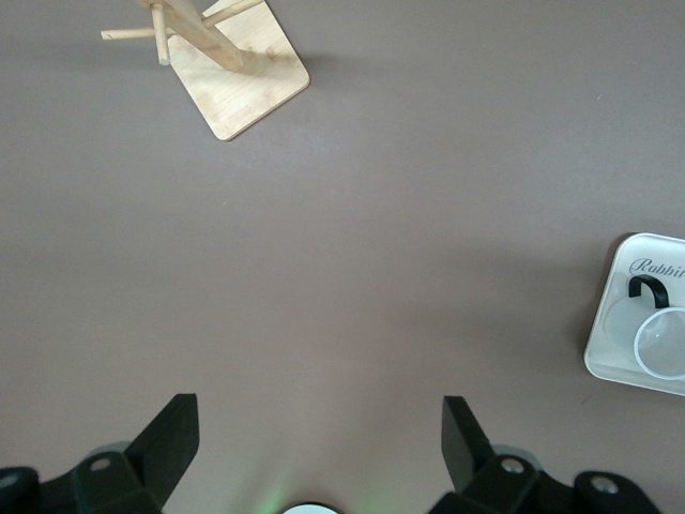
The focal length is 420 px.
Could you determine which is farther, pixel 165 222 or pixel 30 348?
pixel 30 348

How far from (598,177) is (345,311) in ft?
1.337

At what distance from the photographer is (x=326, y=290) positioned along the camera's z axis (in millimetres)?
636

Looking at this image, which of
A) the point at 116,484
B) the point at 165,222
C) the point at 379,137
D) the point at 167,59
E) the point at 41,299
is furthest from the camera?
the point at 41,299

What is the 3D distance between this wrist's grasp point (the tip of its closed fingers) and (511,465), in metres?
0.080

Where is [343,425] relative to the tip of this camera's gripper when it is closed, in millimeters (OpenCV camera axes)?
(6, 204, 507)

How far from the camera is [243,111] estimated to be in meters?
0.597

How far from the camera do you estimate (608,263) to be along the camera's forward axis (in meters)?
0.590

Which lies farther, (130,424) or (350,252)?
(130,424)

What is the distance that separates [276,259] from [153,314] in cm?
22.6

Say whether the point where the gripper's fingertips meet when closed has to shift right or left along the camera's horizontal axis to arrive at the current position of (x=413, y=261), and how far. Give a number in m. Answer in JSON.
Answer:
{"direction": "right", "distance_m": 0.111}

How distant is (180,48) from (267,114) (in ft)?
0.504

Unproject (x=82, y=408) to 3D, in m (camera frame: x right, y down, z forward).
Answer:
(-0.455, 0.254, 0.711)

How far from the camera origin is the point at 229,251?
639 millimetres

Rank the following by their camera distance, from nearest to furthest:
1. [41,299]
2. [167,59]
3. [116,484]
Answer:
1. [116,484]
2. [167,59]
3. [41,299]

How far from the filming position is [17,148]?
64.2 cm

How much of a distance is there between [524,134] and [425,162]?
0.141 meters

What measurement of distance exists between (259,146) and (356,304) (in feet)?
0.908

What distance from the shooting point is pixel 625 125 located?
55.8cm

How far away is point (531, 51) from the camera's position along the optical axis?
1.816 feet

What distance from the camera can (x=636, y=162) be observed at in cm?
56.4

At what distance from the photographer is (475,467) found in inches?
4.48

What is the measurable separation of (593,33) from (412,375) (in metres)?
0.537

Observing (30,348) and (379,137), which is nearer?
(379,137)

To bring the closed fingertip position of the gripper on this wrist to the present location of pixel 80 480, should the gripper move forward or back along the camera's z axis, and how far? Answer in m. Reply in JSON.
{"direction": "back", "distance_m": 0.066}

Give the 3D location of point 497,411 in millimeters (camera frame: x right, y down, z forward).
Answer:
(235, 234, 643)

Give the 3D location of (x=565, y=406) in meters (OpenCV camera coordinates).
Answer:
(0.337, 0.222, 0.631)
